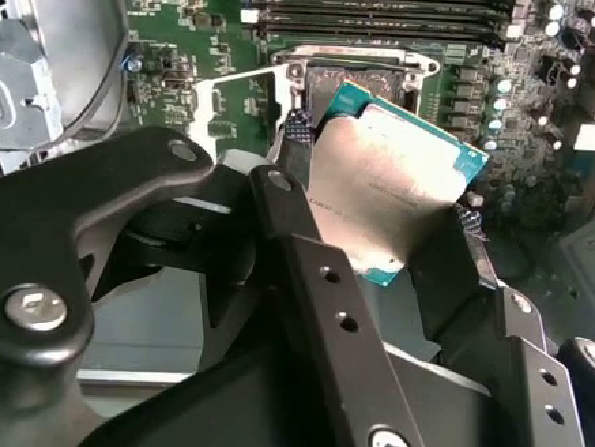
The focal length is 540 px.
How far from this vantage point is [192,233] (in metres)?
0.10

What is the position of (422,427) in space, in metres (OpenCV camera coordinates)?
(0.018, 0.029, 0.076)

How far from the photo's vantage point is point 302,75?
33.0 cm

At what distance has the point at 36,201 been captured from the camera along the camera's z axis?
7.8 cm

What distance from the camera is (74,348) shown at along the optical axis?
6.3 centimetres

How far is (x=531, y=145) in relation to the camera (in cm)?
35.1

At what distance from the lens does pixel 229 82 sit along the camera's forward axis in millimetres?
340

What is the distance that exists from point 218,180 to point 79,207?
0.04 metres

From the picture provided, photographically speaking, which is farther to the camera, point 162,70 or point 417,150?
point 162,70

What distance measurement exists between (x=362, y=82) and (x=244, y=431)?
0.29 meters

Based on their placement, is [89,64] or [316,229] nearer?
[316,229]

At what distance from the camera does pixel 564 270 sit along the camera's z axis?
0.33 metres

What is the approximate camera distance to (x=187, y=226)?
0.342 ft

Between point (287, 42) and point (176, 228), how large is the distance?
24.5cm

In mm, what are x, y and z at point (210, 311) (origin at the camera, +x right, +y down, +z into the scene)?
(-17, 17, 107)

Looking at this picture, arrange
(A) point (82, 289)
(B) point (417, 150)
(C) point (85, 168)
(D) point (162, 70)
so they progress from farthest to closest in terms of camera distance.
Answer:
(D) point (162, 70), (B) point (417, 150), (C) point (85, 168), (A) point (82, 289)

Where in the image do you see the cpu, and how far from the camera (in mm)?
(395, 184), 143 mm

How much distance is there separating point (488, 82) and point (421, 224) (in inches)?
8.52
